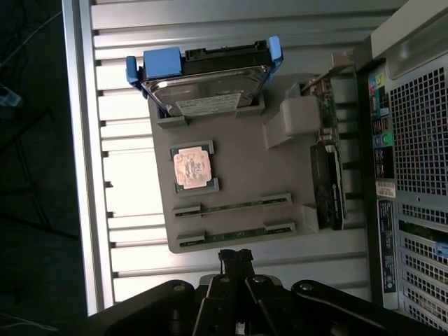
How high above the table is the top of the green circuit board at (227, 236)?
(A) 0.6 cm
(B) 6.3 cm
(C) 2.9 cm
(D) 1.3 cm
(C)
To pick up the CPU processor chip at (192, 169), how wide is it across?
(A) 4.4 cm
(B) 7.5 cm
(A)
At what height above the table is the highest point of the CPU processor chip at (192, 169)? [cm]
2.2 cm.
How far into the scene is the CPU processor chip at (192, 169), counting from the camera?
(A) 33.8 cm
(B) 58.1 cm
(A)
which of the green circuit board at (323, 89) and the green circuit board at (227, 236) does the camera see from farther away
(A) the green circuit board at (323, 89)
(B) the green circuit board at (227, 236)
(B)
